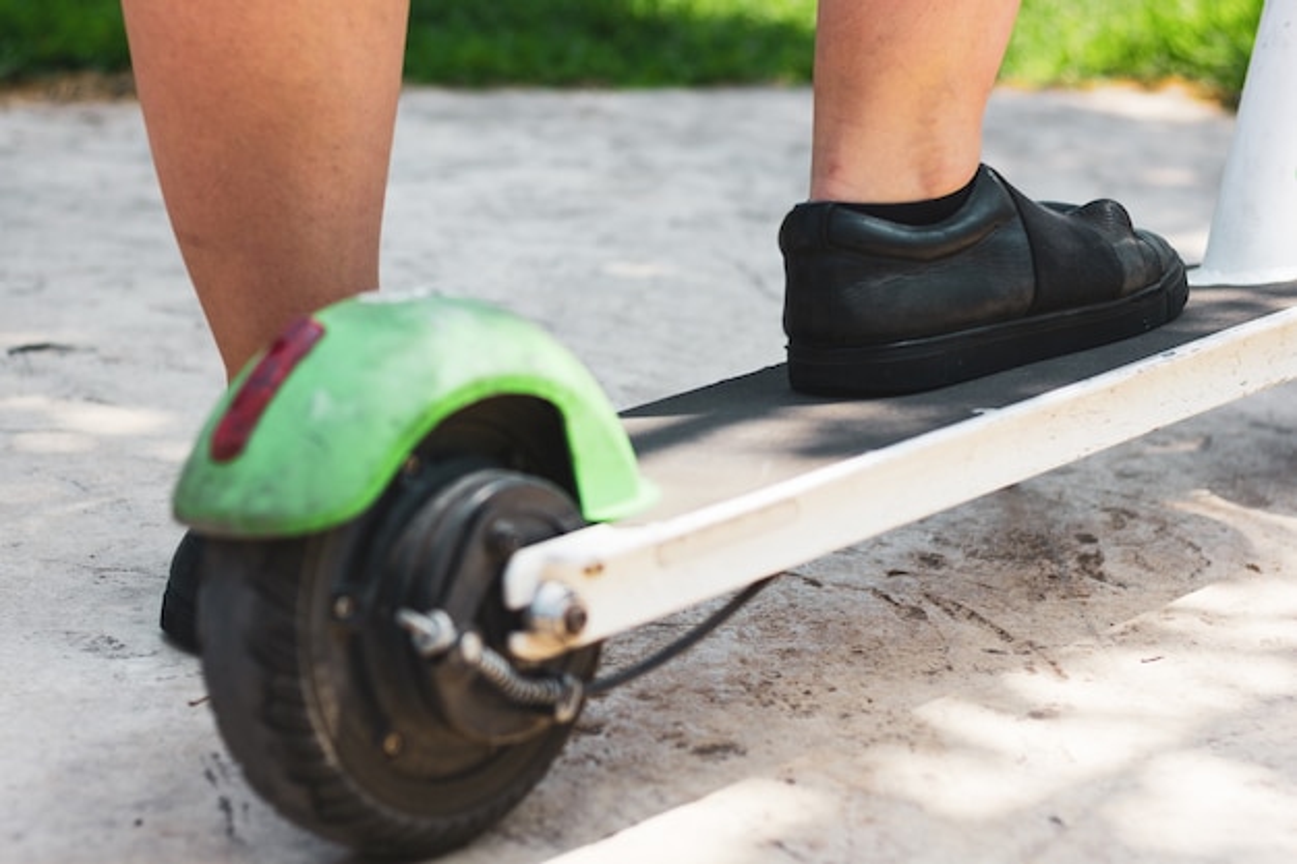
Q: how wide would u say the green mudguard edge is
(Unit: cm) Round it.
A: 8 cm
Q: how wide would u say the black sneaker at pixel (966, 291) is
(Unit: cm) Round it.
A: 12 cm
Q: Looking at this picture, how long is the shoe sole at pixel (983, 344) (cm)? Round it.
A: 23 cm
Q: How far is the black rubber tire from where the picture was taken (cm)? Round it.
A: 137 cm
